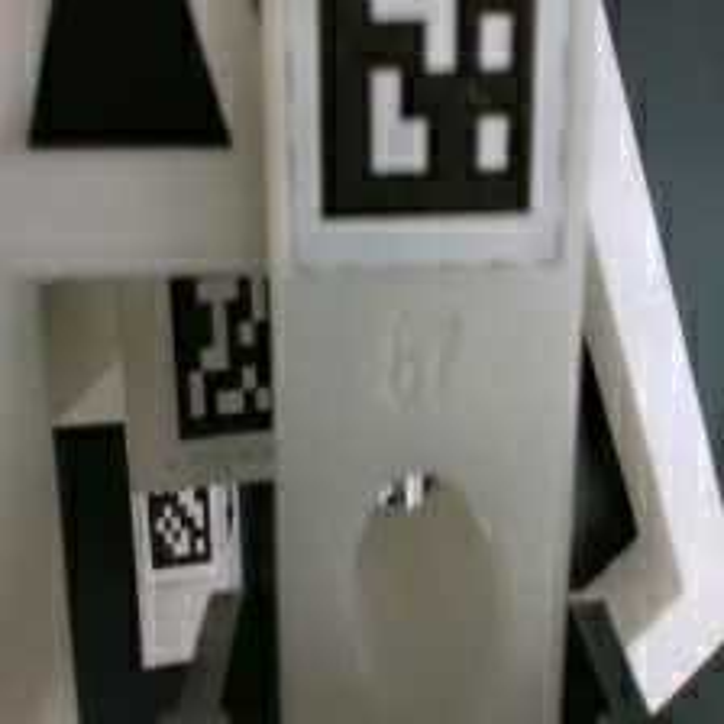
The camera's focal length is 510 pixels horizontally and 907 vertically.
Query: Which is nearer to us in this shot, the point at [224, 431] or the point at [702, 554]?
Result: the point at [224, 431]
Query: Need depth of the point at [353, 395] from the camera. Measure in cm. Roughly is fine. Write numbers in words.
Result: six centimetres
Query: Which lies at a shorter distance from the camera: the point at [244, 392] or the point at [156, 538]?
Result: the point at [244, 392]
